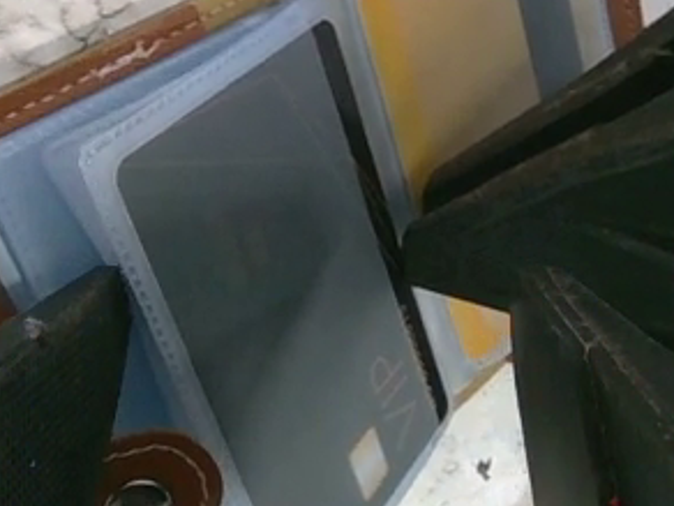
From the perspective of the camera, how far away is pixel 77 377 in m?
0.125

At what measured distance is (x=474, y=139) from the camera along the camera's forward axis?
0.647ft

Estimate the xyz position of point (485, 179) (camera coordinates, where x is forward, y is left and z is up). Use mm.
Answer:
(183, -27, 14)

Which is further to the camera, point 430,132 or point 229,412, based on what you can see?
point 430,132

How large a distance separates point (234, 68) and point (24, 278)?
0.045 metres

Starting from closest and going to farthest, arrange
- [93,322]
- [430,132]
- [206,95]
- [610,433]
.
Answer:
[610,433] < [93,322] < [206,95] < [430,132]

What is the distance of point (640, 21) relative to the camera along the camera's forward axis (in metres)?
0.217

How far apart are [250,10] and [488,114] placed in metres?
0.057

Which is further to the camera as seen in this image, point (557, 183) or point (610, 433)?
point (557, 183)

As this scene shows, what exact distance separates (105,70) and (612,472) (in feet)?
0.313

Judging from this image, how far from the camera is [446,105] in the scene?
191mm

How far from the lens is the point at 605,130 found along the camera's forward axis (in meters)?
0.155

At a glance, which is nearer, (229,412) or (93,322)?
(93,322)

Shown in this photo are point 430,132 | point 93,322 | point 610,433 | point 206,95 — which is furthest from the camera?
point 430,132

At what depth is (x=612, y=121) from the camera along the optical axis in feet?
0.507

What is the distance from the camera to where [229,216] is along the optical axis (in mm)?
159

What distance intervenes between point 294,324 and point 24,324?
2.42 inches

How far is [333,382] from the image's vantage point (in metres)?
0.179

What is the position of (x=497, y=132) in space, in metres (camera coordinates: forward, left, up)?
(0.184, -0.030, 0.022)

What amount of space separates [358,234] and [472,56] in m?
0.043

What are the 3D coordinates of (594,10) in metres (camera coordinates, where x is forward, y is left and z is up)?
(0.207, -0.055, 0.051)

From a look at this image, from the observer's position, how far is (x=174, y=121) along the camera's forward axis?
0.492ft
